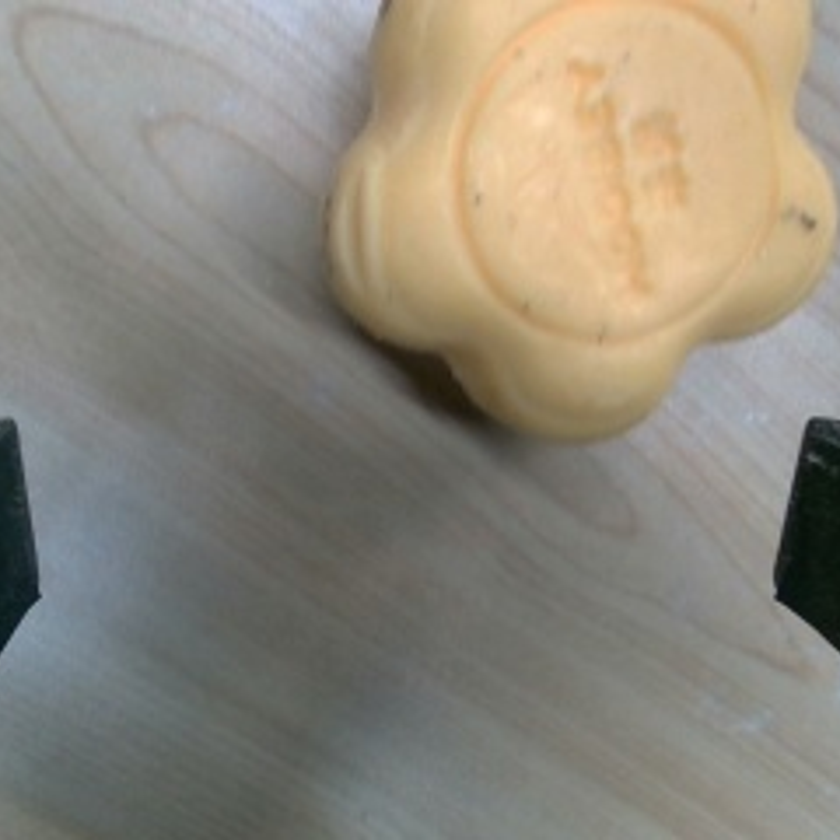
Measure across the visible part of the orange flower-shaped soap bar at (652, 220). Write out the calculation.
Physical size ≈ 6.0 cm
Endpoints: (330, 220), (834, 220)
Size in the image = 834 - 330 = 504 px
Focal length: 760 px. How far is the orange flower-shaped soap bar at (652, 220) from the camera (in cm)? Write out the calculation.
Depth = focal length × physical size / size in the image = 760 × 6.0 / 504 = 9.0 cm
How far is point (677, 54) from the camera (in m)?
0.081
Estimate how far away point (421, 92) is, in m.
0.085
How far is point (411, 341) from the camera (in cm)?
9.4
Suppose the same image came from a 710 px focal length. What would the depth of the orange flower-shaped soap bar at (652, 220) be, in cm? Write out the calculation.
Depth = focal length × physical size / size in the image = 710 × 6.0 / 504 = 8.5 cm
